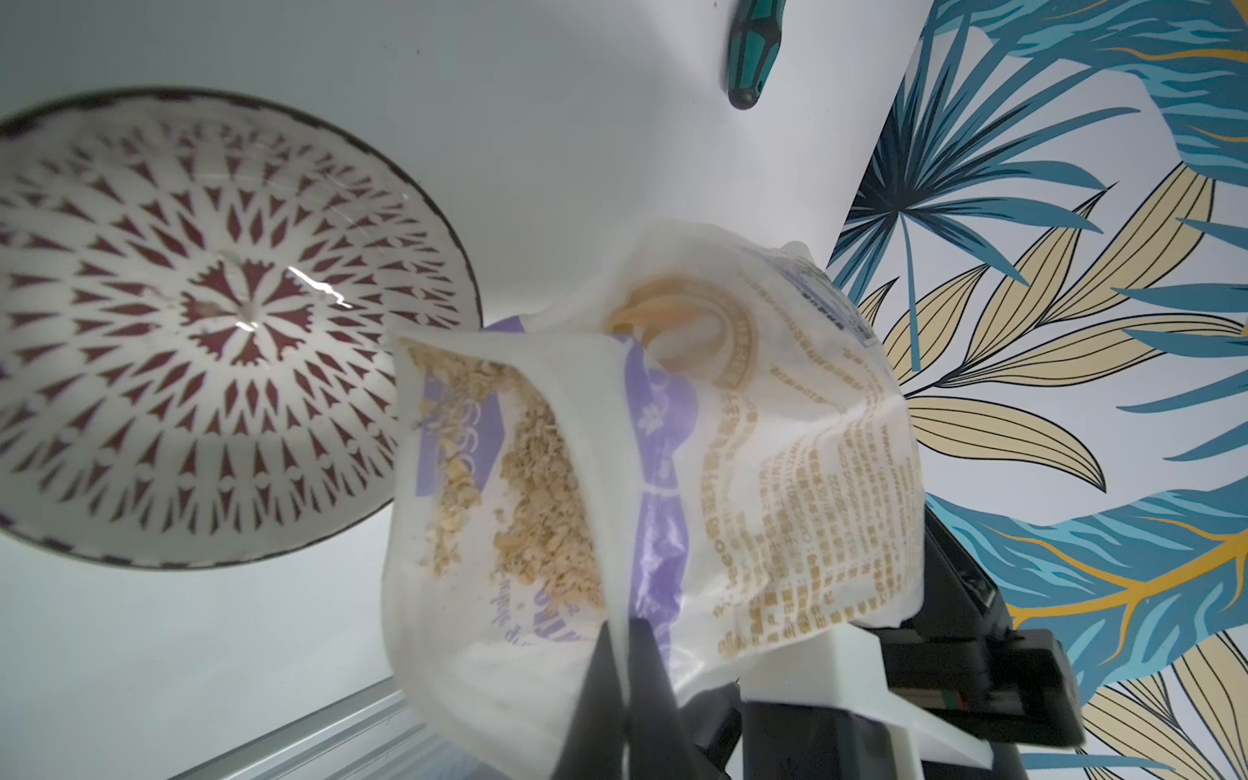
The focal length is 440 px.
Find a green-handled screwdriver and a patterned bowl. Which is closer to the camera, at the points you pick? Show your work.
Green-handled screwdriver: pixel (756, 28), depth ≈ 26.3 cm
Patterned bowl: pixel (218, 242), depth ≈ 12.8 cm
Comparison: 12.8 < 26.3
Closer: patterned bowl
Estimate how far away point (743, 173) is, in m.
0.350
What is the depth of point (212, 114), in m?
0.092
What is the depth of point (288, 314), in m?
0.149
